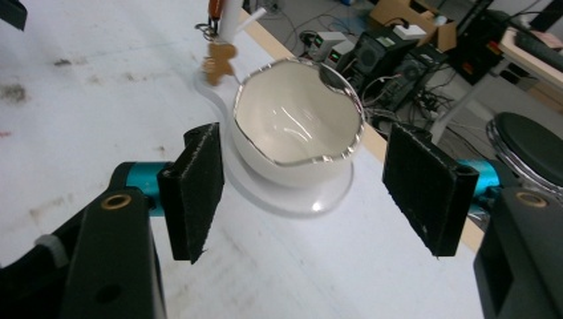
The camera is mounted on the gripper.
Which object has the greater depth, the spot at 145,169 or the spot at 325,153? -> the spot at 325,153
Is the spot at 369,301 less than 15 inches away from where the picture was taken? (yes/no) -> yes
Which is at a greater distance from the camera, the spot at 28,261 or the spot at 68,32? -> the spot at 68,32
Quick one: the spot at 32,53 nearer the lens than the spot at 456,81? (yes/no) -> yes
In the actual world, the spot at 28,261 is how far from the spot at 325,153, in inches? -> 11.2 inches
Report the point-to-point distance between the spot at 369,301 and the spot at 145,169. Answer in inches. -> 10.7 inches
